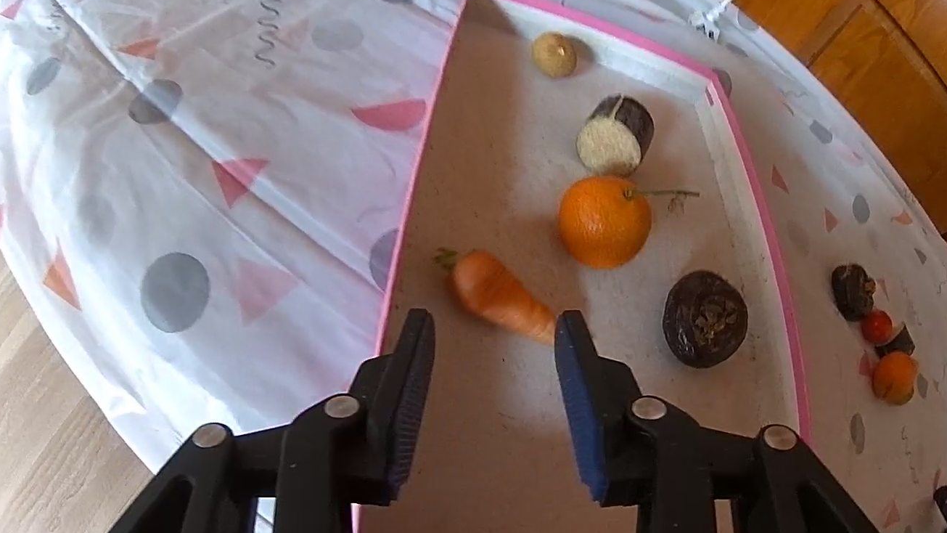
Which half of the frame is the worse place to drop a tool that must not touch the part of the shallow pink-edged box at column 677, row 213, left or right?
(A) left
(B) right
B

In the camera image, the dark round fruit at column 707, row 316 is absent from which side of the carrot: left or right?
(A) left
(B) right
A

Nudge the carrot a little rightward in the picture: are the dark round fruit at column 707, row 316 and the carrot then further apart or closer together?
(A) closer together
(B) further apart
A

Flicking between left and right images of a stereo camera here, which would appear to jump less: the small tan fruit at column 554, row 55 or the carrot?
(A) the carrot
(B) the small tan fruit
B

